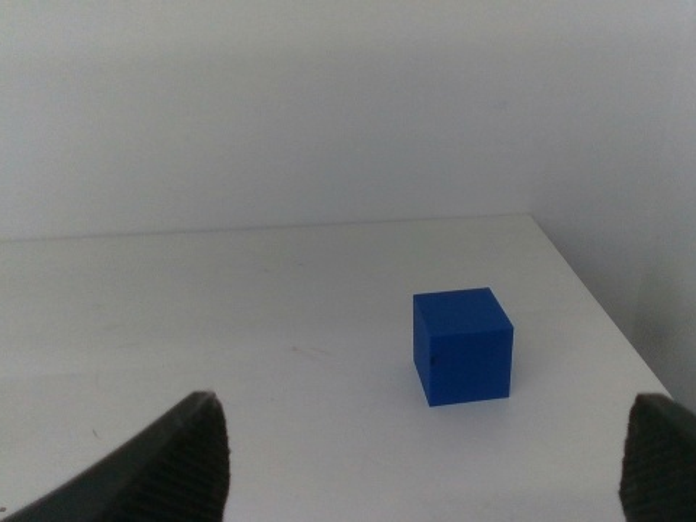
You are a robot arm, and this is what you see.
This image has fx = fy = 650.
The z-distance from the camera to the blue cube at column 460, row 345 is 0.378 m.
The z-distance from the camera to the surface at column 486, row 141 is 0.636 m.
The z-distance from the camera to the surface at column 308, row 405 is 0.406 m.
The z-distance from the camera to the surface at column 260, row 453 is 0.371 m.
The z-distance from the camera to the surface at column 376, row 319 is 0.494 m.
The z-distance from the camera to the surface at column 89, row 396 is 0.426 m.
